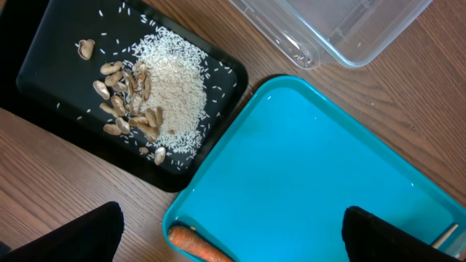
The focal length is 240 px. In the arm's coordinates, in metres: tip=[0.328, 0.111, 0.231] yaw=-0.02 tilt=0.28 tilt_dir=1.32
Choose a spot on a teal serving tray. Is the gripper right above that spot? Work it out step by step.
Teal serving tray: at (296, 164)
Going straight down, the gripper lands at: (221, 125)
Offset right in the picture ≈ 0.107 m
Offset up in the picture ≈ -0.058 m
Picture right, in the arm's axes = (cos(yaw), sin(yaw)) = (cos(-0.02), sin(-0.02)) = (1.000, -0.020)
Picture up, in the arm's axes = (-sin(yaw), cos(yaw)) = (0.020, 1.000)
Move = offset right × picture right + offset up × picture up = 0.107 × (1.000, -0.020) + (-0.058) × (0.020, 1.000) = (0.106, -0.060) m
Target = tip + move = (0.328, 0.111) + (0.106, -0.060) = (0.434, 0.051) m
Length of the move = √(0.106² + (-0.060)²) = 0.122 m
Lined up (within 0.02 m)? 0.122 ≥ 0.02, so no
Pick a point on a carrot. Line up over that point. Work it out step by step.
Carrot: at (185, 239)
Going straight down, the gripper lands at: (221, 125)
Offset right in the picture ≈ -0.052 m
Offset up in the picture ≈ -0.162 m
Picture right, in the arm's axes = (cos(yaw), sin(yaw)) = (cos(-0.02), sin(-0.02)) = (1.000, -0.020)
Picture up, in the arm's axes = (-sin(yaw), cos(yaw)) = (0.020, 1.000)
Move = offset right × picture right + offset up × picture up = -0.052 × (1.000, -0.020) + (-0.162) × (0.020, 1.000) = (-0.055, -0.161) m
Target = tip + move = (0.328, 0.111) + (-0.055, -0.161) = (0.273, -0.050) m
Length of the move = √((-0.055)² + (-0.161)²) = 0.170 m
Lined up before the move (within 0.02 m)? 0.170 ≥ 0.02, so no
